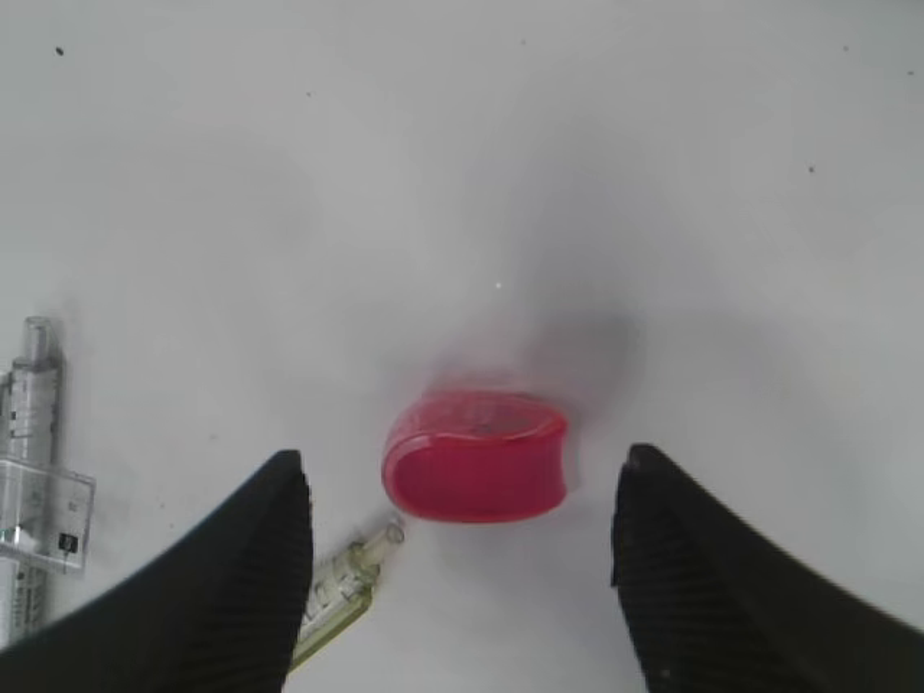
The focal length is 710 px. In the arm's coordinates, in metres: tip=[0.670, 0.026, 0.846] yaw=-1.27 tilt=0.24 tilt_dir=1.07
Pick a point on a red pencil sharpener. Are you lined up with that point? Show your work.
Red pencil sharpener: pixel (477, 459)
Going straight down, the gripper lands at: (491, 365)
Offset right in the picture ≈ 0.000 m
Offset up in the picture ≈ -0.009 m
Picture right, in the arm's axes = (cos(yaw), sin(yaw)) = (cos(-1.27), sin(-1.27)) = (0.296, -0.955)
Picture up, in the arm's axes = (-sin(yaw), cos(yaw)) = (0.955, 0.296)
Move = offset right × picture right + offset up × picture up = 0.000 × (0.296, -0.955) + (-0.009) × (0.955, 0.296) = (-0.009, -0.003) m
Goal = tip + move = (0.670, 0.026) + (-0.009, -0.003) = (0.661, 0.023) m
Distance to move = √((-0.009)² + (-0.003)²) = 0.009 m
Lined up (within 0.02 m)? 0.009 < 0.02, so yes
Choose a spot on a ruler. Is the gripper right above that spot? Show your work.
Ruler: pixel (38, 513)
Going straight down, the gripper lands at: (491, 365)
Offset right in the picture ≈ -0.118 m
Offset up in the picture ≈ -0.042 m
Picture right, in the arm's axes = (cos(yaw), sin(yaw)) = (cos(-1.27), sin(-1.27)) = (0.296, -0.955)
Picture up, in the arm's axes = (-sin(yaw), cos(yaw)) = (0.955, 0.296)
Move = offset right × picture right + offset up × picture up = -0.118 × (0.296, -0.955) + (-0.042) × (0.955, 0.296) = (-0.075, 0.100) m
Goal = tip + move = (0.670, 0.026) + (-0.075, 0.100) = (0.595, 0.126) m
Distance to move = √((-0.075)² + 0.100²) = 0.125 m
Lined up (within 0.02 m)? 0.125 ≥ 0.02, so no
